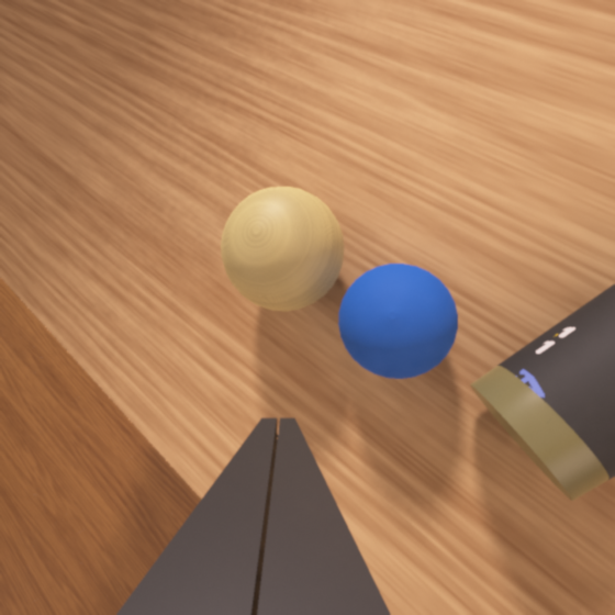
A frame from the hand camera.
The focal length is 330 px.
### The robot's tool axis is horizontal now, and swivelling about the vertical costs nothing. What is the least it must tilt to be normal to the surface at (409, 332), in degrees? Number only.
69

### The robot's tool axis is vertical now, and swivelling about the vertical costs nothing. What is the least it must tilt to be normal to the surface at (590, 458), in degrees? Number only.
21

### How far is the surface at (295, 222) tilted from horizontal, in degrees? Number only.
34

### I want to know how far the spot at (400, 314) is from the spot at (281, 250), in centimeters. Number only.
5.9

